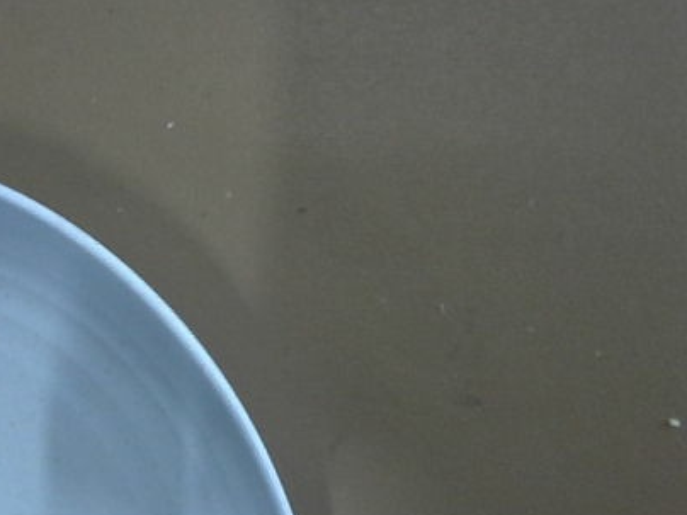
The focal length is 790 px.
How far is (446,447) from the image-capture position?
0.596 ft

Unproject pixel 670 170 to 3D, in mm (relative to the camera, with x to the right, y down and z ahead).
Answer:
(72, -19, 180)

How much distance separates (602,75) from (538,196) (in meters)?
0.031

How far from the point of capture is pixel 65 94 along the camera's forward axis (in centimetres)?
19.0

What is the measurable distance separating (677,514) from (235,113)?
0.441ft

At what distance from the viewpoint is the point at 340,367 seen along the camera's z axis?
7.23 inches

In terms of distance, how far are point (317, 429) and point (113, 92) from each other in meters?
0.095

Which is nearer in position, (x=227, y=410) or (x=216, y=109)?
(x=227, y=410)

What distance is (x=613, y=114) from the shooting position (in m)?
0.181

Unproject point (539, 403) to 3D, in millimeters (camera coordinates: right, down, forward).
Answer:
(44, 33, 181)

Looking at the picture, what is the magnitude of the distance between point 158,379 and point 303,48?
0.084 meters

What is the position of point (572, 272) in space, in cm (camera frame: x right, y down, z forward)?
(5.1, 0.3, 18.1)

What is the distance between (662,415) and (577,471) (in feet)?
0.073

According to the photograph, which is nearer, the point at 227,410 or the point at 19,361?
the point at 227,410

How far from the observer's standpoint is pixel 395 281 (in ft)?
0.601

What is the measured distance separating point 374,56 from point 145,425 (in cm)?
10.1

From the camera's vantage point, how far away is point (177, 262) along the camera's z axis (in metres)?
0.187

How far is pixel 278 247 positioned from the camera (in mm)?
185

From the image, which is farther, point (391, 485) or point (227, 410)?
point (391, 485)

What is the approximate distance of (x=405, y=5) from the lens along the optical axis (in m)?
0.185

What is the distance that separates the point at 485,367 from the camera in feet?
0.596
